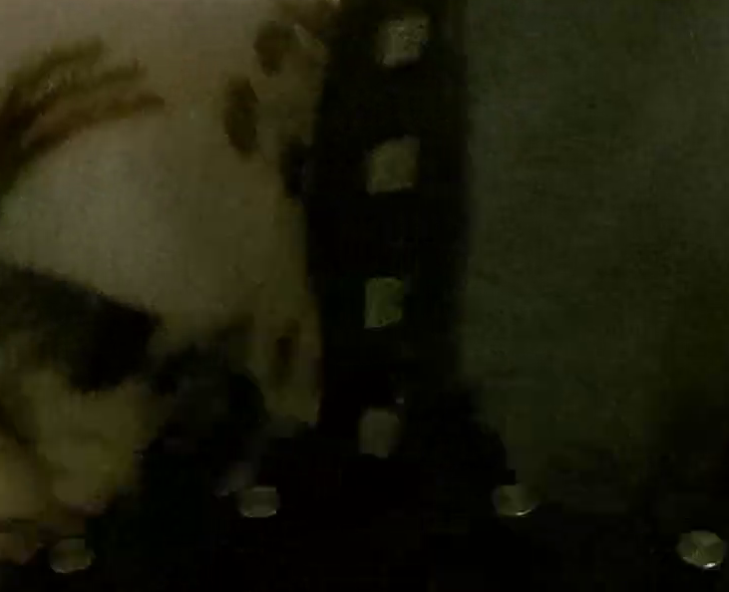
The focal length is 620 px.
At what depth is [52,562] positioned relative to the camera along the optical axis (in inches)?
3.16

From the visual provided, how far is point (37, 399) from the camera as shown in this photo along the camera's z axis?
3.93 inches

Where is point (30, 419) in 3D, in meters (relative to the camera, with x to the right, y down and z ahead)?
(-0.061, 0.024, 0.100)

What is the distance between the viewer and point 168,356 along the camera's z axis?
11.4 centimetres

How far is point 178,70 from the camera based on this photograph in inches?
4.04

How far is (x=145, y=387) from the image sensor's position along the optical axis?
4.40 inches

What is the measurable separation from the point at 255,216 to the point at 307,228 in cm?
1.4

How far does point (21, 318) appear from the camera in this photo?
0.314 ft

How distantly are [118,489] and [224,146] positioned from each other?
7.2 centimetres

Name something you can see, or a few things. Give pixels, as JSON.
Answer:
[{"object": "dark garment", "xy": [622, 62]}]

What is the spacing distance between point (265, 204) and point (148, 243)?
0.086 ft

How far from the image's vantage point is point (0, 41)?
0.265ft

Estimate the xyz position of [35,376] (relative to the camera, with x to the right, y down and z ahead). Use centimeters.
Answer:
(-5.9, 1.6, 9.9)

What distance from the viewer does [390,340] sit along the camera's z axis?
133mm

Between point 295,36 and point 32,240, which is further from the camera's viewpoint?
point 295,36

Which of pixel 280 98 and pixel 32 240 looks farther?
pixel 280 98

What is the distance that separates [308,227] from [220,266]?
0.023m
